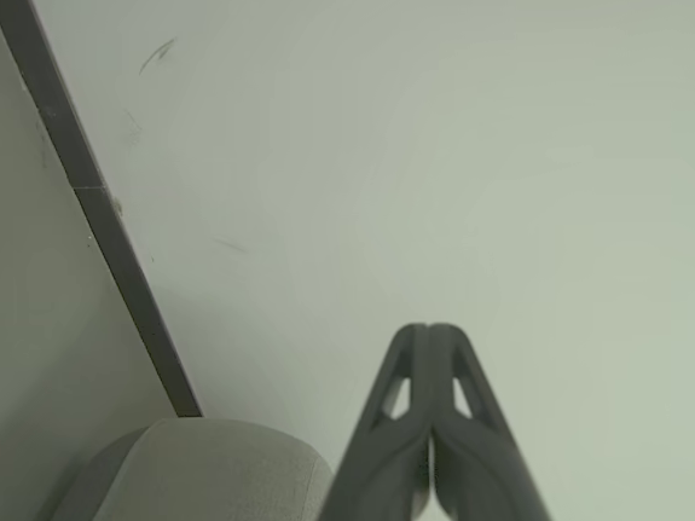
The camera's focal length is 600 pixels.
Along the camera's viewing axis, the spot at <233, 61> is 0.739 m out.
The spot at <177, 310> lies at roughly 0.959 m from the camera.
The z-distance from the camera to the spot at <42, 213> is 0.824 m.
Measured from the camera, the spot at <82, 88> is 0.786 m away.
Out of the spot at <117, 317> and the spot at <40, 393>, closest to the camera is the spot at <40, 393>.
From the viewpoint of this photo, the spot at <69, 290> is 0.870 m away.
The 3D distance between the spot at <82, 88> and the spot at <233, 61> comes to 0.199 m.
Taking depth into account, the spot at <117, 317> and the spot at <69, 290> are 0.124 m apart.
